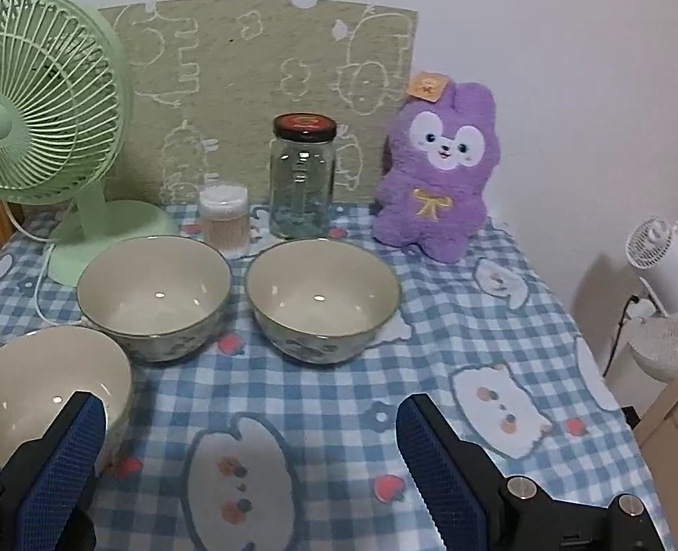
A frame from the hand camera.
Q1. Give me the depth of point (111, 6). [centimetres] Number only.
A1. 38.3

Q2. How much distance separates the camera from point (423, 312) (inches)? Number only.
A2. 16.8

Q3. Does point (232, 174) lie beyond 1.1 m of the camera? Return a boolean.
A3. False

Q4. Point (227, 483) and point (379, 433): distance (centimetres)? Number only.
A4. 12.0

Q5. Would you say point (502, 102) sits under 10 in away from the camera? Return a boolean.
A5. False

